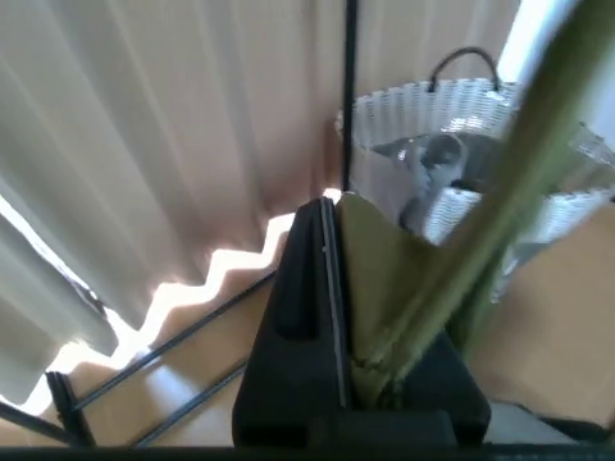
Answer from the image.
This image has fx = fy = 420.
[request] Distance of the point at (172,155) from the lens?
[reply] 80.7 cm
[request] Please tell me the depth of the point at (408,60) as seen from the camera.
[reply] 102.2 cm
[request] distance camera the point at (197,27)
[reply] 63.7 cm
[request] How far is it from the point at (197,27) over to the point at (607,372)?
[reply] 113.6 cm
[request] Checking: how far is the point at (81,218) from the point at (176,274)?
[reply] 30.6 cm
